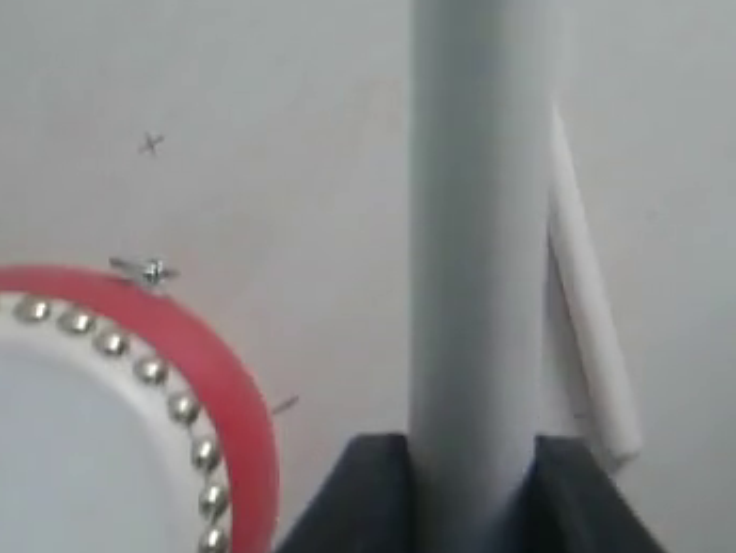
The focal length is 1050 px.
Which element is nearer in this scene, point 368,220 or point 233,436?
point 233,436

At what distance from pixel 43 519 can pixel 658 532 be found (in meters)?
0.214

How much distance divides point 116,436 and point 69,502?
0.019 meters

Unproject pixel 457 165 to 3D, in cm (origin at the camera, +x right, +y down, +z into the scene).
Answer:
(0.8, -1.0, 9.3)

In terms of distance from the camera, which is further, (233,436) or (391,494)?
(233,436)

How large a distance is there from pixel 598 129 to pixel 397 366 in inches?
4.45

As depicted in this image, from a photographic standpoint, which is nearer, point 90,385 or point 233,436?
point 90,385

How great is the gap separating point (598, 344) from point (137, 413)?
17.1cm

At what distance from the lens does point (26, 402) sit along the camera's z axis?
0.273m

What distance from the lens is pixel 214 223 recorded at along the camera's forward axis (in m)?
0.378

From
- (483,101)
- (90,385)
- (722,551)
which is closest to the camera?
(483,101)

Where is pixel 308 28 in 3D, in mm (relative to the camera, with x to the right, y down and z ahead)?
(-21, -89, 379)

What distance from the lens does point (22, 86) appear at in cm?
38.0

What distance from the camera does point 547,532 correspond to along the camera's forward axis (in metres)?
0.098

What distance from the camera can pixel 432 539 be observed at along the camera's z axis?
107 mm

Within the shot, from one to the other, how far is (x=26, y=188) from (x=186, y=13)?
8.3 cm

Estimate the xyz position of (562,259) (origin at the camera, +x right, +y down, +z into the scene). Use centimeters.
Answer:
(7.0, -0.6, 37.4)

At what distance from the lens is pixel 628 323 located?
1.235ft

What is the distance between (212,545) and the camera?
0.896 feet

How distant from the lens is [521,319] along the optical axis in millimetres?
99

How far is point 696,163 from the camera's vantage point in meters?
0.377

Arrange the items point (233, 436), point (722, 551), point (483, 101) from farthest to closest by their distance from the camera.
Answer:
1. point (722, 551)
2. point (233, 436)
3. point (483, 101)

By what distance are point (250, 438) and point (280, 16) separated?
154 millimetres
